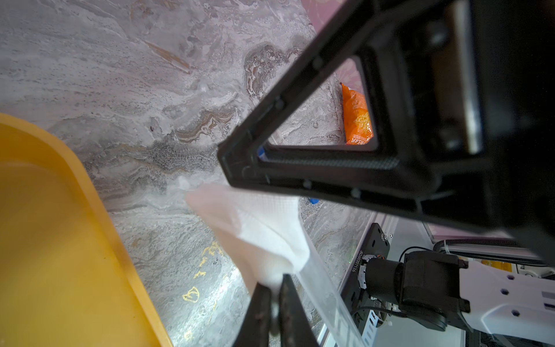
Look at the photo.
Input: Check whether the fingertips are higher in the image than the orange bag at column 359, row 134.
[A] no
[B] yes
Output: A
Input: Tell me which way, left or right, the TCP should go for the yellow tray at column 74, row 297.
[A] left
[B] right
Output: A
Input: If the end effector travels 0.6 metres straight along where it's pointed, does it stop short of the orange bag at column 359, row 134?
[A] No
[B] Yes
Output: A
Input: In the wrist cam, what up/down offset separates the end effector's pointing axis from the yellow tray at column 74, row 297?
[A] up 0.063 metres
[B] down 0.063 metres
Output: B
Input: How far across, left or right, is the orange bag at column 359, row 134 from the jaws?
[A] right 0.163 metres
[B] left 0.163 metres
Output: A
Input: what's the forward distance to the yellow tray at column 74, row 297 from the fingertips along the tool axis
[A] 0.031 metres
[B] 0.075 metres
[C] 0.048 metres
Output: A
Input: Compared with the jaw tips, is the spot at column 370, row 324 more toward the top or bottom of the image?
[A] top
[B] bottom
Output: B
